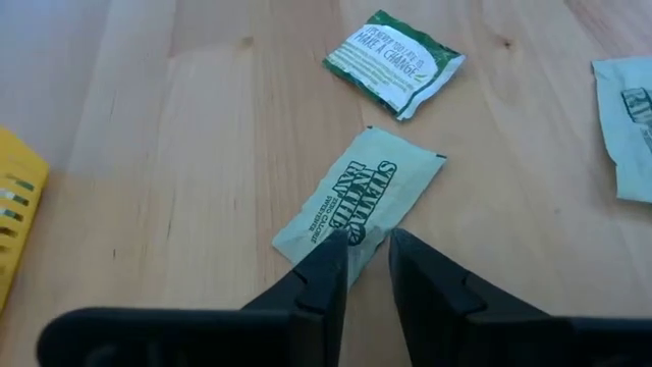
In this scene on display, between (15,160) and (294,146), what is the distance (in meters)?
0.115

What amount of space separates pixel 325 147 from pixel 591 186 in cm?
9.0

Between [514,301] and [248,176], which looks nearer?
[514,301]

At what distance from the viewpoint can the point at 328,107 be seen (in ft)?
0.451

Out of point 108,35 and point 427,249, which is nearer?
point 427,249

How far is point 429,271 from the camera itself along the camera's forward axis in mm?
75

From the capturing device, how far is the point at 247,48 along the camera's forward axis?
0.161 meters

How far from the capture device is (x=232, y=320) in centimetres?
3.5

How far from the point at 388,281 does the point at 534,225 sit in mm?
49

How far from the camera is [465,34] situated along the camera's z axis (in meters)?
0.141

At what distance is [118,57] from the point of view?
0.176 metres

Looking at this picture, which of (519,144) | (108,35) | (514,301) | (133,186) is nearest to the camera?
(514,301)

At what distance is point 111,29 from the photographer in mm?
187

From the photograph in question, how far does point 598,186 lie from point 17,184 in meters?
0.216

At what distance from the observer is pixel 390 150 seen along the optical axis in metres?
0.122

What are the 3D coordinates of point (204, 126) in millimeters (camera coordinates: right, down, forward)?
(-55, -26, 144)

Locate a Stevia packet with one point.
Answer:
[359, 208]

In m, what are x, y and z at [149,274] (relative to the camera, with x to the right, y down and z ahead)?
(-0.066, 0.032, 0.120)
